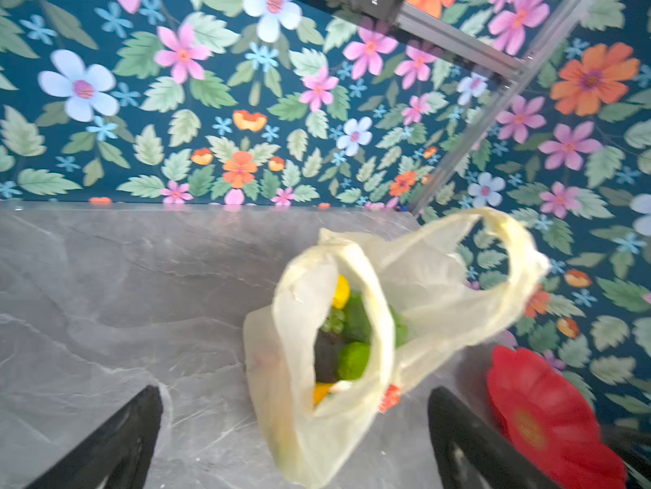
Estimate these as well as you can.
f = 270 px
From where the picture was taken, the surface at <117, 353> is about 32.7cm away.
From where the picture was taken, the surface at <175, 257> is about 44.8cm away.
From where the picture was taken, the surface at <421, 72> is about 59.0cm away.
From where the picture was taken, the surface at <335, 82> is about 52.5cm away.
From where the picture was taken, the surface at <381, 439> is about 41.0cm away.
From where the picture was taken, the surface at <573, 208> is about 63.3cm away.
